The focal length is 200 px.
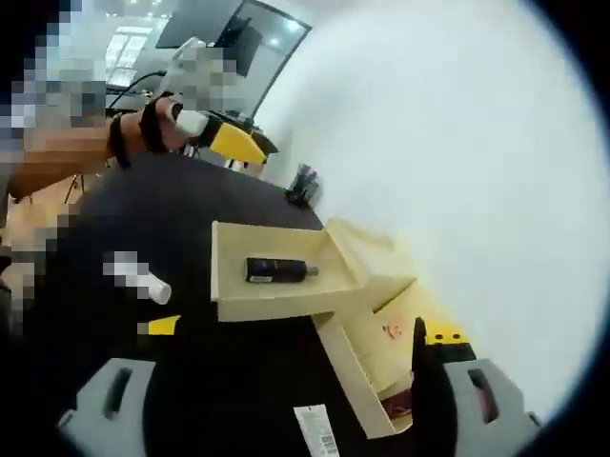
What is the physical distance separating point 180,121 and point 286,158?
989 mm

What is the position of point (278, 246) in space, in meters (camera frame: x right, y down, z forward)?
(-0.038, 0.029, 0.318)

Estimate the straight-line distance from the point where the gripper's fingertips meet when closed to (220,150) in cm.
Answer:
14.8

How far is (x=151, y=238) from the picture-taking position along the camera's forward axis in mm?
270

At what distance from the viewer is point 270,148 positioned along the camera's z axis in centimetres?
28.3

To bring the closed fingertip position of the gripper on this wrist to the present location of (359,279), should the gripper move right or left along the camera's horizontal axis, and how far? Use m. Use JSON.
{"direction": "right", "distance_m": 0.067}

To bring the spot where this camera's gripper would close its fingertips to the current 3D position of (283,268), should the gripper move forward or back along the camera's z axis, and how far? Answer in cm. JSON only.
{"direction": "forward", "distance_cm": 15.3}

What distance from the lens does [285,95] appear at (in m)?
1.453

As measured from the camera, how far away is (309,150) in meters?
0.892

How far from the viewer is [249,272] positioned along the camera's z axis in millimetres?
259

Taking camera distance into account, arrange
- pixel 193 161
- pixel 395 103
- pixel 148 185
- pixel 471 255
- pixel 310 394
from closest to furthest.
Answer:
1. pixel 310 394
2. pixel 471 255
3. pixel 148 185
4. pixel 395 103
5. pixel 193 161

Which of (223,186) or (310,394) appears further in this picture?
(223,186)

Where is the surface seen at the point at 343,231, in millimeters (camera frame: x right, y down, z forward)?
(65, 7, 319)

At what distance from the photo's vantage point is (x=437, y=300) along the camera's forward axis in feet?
0.891

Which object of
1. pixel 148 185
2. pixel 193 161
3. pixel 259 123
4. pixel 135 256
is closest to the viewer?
pixel 135 256

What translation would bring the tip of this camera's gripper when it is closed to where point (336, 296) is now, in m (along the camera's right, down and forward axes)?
(0.033, 0.034, 0.122)

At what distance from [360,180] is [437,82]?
1.357 feet

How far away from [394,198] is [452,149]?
20.1cm

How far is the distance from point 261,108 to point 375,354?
8.123 ft

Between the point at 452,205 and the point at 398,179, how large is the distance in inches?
6.56

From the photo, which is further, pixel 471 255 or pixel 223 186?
pixel 223 186

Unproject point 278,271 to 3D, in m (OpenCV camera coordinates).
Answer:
(-0.033, 0.061, 0.276)

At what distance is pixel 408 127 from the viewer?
46.0 cm

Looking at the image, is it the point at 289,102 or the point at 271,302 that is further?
the point at 289,102

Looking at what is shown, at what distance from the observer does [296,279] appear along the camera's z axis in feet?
0.957

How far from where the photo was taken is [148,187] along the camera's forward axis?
359 mm

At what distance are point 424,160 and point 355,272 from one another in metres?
0.349
